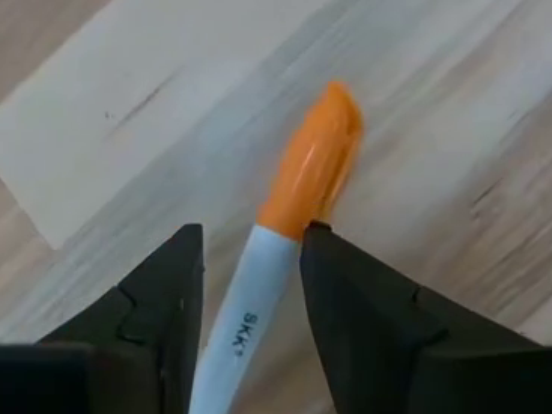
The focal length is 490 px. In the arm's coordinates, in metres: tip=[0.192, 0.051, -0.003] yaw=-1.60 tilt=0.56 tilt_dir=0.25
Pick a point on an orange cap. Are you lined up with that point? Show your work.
Orange cap: pixel (318, 160)
Spot straight below the gripper: (257, 249)
Offset right in the image ≈ 0.014 m
Offset up in the image ≈ 0.020 m
Image right, in the arm's axes = (cos(yaw), sin(yaw)) = (cos(-1.60), sin(-1.60)) = (-0.029, -1.000)
Image up, in the arm's axes = (-sin(yaw), cos(yaw)) = (1.000, -0.029)
Move = offset right * image right + offset up * image up = 0.014 * (-0.029, -1.000) + 0.020 * (1.000, -0.029) = (0.020, -0.015) m
Goal = tip + move = (0.192, 0.051) + (0.020, -0.015) = (0.212, 0.036) m
Length of the move = sqrt(0.020^2 + (-0.015)^2) = 0.025 m
Lined up (within 0.02 m)? 0.025 >= 0.02, so no
